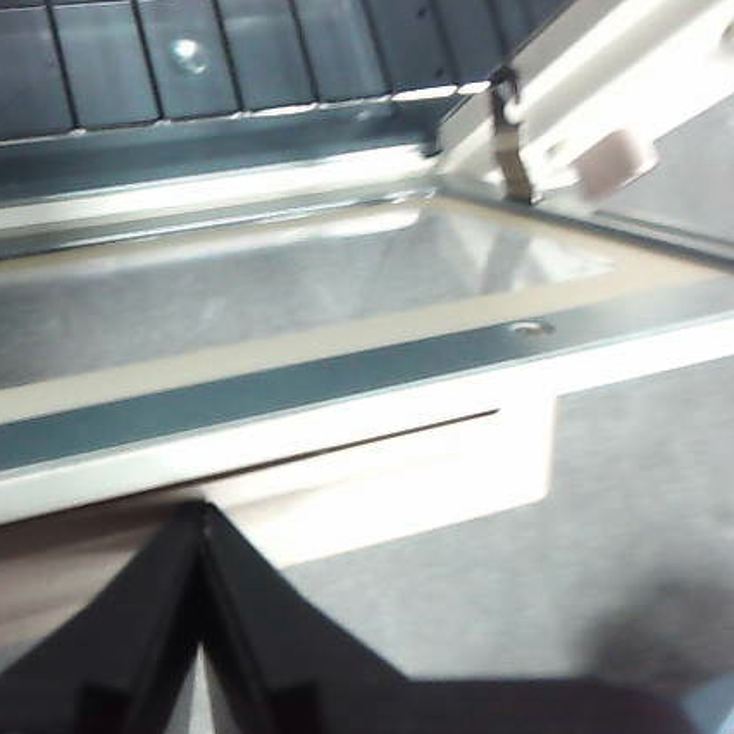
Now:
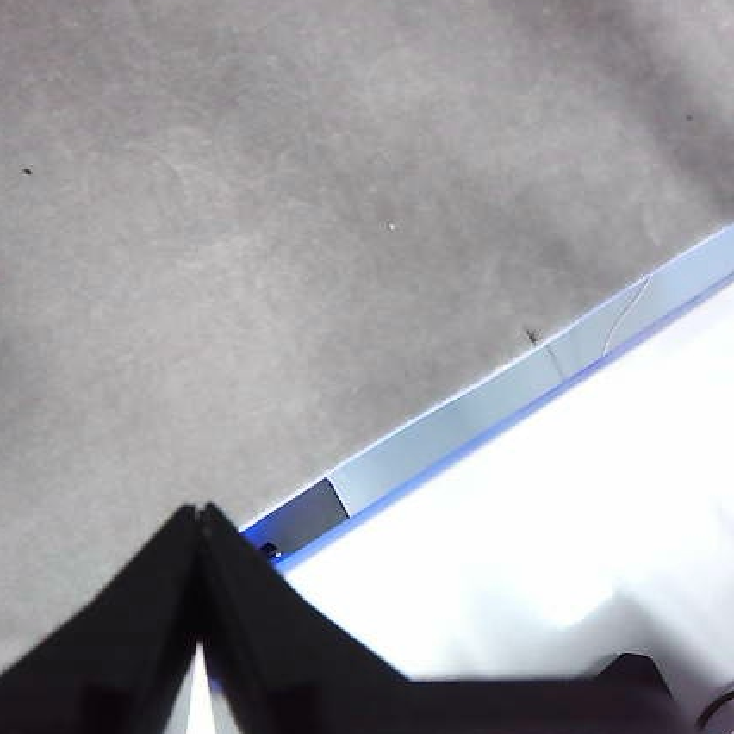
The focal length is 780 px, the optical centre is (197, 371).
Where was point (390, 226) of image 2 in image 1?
out of view
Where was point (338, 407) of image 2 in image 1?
out of view
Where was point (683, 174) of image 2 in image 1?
out of view
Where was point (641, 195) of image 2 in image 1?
out of view
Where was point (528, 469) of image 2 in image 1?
out of view
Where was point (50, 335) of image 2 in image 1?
out of view
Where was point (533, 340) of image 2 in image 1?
out of view
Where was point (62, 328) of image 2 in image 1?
out of view
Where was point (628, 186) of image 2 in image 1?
out of view
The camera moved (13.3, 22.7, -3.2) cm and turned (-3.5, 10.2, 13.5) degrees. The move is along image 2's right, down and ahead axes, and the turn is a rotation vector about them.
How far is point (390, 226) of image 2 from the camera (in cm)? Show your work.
Match in image 1: out of view, so can't triangulate
Depth by eye ≈ 40.6 cm
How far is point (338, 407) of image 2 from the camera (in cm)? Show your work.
Match in image 1: out of view, so can't triangulate
Depth by eye ≈ 37.6 cm
